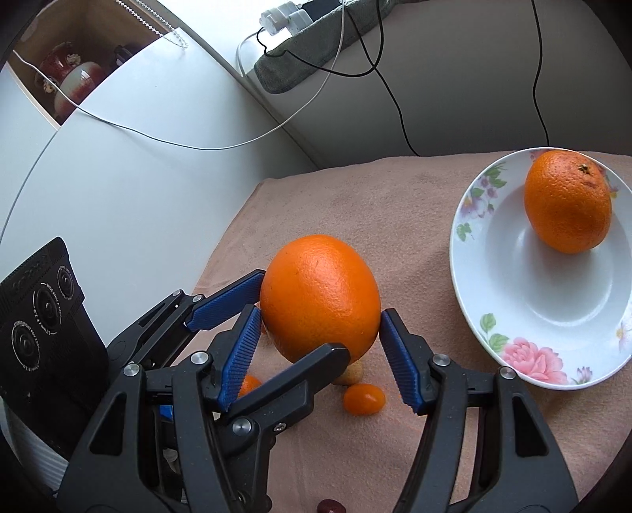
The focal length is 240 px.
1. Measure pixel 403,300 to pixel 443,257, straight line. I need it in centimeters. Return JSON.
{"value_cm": 4.7}
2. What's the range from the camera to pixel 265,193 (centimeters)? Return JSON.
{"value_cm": 43.2}
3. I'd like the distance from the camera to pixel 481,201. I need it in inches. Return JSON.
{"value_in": 6.0}
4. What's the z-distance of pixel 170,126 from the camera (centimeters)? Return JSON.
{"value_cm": 32.8}
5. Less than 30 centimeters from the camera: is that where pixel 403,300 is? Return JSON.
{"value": true}
